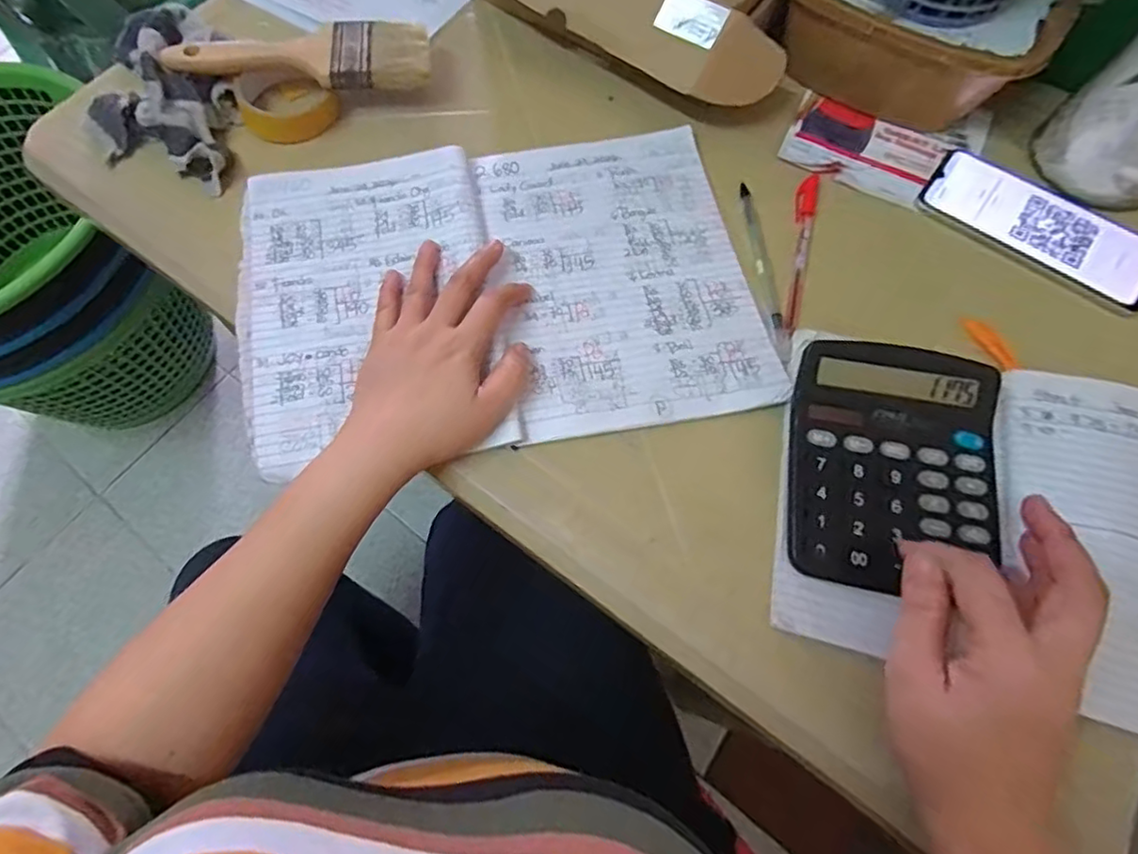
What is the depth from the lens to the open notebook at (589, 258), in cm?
45.9
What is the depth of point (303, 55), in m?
0.515
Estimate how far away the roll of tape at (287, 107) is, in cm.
53.6
